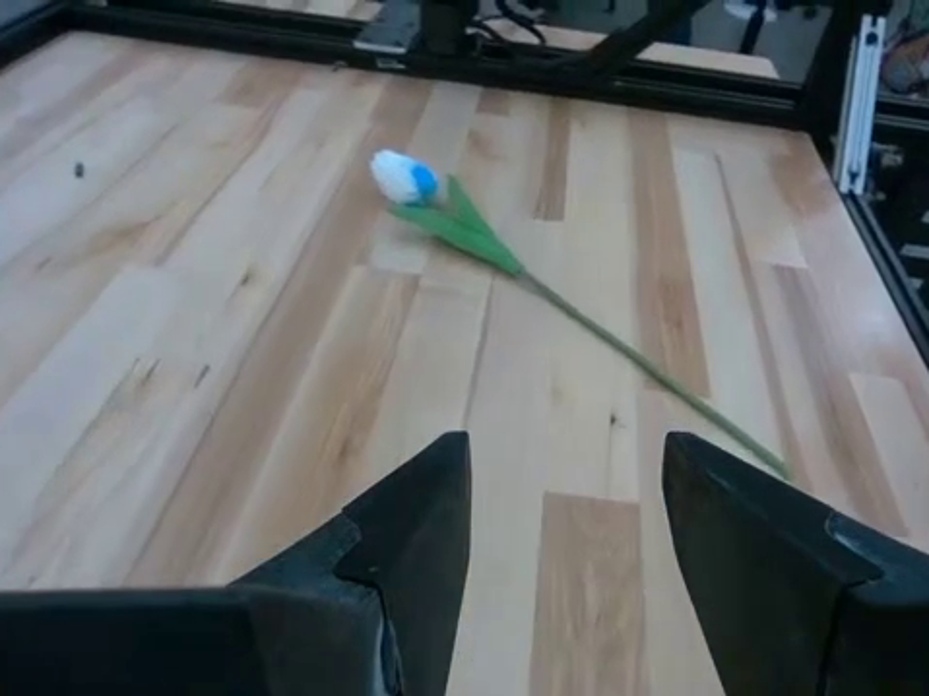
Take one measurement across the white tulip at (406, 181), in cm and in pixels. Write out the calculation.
Actual size ≈ 5.1 cm
Opposite edges: (370, 163), (434, 195)
Size in pixels = √((434 - 370)² + (195 - 163)²) = 72 px
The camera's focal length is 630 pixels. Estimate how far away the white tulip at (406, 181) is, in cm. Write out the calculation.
Depth = focal length · actual size / size in pixels = 630 · 5.1 / 72 = 44.6 cm
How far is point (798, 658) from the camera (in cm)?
6.6
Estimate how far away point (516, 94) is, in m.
0.601
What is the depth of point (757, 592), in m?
0.074
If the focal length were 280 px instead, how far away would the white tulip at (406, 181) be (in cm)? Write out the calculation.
Depth = focal length · actual size / size in pixels = 280 · 5.1 / 72 = 19.8 cm
